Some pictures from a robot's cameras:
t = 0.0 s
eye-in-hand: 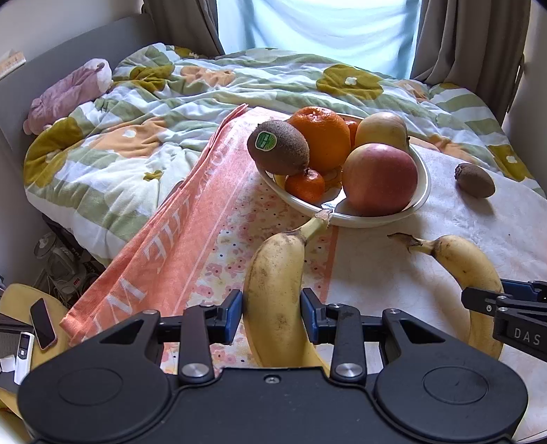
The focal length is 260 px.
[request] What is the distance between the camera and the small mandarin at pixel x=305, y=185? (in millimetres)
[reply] 241
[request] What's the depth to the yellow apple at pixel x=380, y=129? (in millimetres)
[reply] 251
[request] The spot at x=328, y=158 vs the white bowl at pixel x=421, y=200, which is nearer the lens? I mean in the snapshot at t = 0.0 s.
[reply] white bowl at pixel x=421, y=200
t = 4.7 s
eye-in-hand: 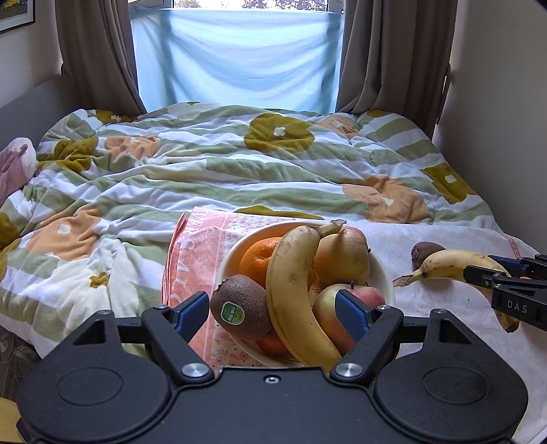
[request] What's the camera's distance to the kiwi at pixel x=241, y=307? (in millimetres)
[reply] 210
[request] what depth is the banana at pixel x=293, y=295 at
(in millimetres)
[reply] 207
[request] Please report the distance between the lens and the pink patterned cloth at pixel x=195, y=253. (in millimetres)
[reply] 339
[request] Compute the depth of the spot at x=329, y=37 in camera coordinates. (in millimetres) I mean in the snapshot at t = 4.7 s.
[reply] 1155
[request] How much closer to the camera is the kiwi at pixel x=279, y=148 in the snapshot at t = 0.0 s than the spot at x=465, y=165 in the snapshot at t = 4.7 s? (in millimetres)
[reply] 833
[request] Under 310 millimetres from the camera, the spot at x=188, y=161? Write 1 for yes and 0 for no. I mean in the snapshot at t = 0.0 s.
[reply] 0
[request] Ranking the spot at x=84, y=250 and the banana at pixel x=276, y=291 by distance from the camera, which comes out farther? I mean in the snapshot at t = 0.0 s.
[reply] spot at x=84, y=250
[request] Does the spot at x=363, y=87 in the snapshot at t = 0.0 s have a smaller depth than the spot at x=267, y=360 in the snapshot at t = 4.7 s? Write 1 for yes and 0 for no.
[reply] 0
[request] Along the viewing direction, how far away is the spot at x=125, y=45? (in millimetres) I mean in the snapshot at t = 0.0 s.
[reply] 972
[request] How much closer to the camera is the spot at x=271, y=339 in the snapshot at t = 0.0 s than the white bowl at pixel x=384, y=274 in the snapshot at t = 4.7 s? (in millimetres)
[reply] 168
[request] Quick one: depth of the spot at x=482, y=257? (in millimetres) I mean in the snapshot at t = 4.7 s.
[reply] 204
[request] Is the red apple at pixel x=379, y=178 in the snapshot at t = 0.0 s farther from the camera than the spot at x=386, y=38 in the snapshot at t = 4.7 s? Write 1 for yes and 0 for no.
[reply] 0
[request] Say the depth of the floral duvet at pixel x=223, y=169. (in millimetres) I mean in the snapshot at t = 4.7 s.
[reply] 798
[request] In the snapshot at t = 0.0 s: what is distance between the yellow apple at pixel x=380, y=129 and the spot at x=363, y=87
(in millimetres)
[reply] 746
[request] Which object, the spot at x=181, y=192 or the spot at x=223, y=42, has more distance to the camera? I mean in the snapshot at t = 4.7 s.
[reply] spot at x=223, y=42
